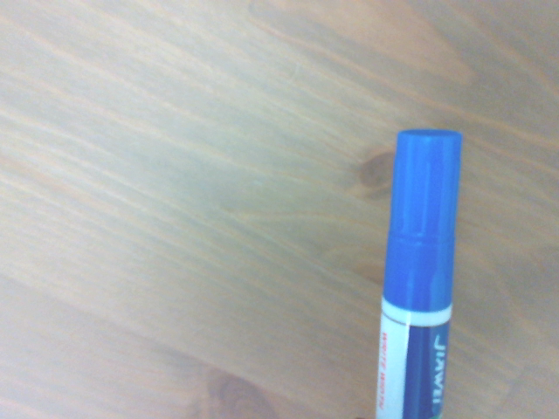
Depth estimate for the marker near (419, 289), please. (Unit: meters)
0.128 meters
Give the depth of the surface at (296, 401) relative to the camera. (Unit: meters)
0.161 meters
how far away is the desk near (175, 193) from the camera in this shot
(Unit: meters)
0.144 meters
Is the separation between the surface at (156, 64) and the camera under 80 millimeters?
no
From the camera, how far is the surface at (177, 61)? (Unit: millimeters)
134 millimeters
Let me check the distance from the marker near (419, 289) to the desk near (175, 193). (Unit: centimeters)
6.8 centimeters
